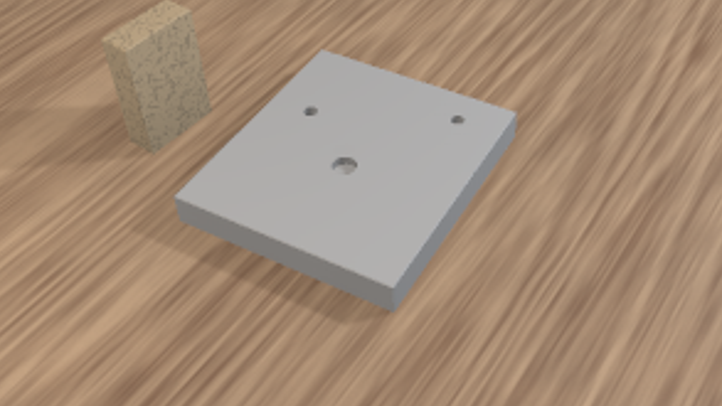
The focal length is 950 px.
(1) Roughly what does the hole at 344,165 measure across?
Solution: Approx. 1 centimeter
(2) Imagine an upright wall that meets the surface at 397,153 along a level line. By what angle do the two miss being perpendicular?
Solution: Approx. 0°
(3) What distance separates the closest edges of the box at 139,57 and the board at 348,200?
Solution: Approx. 3 centimeters
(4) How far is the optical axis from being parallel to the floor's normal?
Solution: Approx. 44°
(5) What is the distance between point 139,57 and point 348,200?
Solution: Approx. 11 centimeters
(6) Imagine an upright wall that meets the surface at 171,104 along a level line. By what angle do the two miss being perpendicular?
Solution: Approx. 90°
